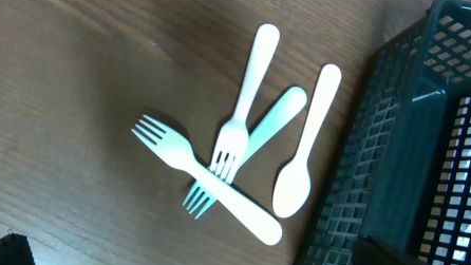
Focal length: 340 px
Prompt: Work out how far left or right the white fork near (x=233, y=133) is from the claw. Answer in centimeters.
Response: right by 4.0

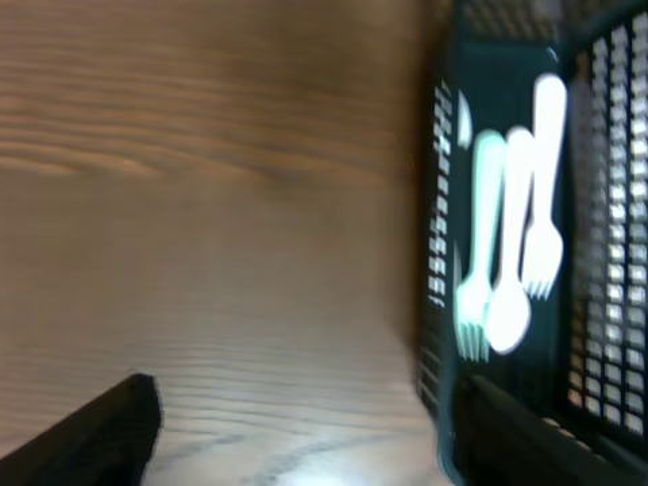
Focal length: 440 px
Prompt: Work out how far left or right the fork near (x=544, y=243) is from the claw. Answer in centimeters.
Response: right by 17.0

